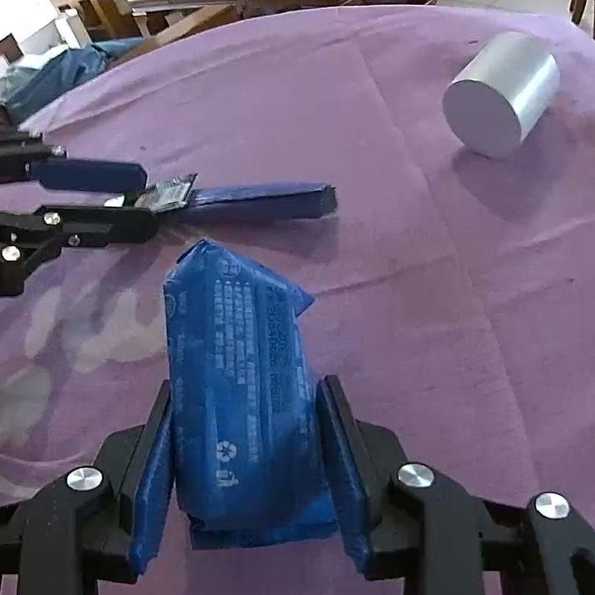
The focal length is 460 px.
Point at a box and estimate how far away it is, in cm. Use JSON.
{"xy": [168, 193], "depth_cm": 20.0}
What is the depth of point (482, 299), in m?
0.13
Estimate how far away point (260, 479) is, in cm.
9.3
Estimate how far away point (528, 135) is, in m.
0.17
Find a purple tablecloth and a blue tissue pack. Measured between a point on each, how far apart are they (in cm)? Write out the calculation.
Purple tablecloth: at (561, 304), depth ~ 12.2 cm
Blue tissue pack: at (243, 379), depth ~ 10.2 cm
Gap across the image ~ 10.0 cm
Depth gap = 12.2 - 10.2 = 2.0 cm
Distance = sqrt(gap across the image**2 + depth gap**2) = sqrt(10.0**2 + 2.0**2) = 10.2 cm
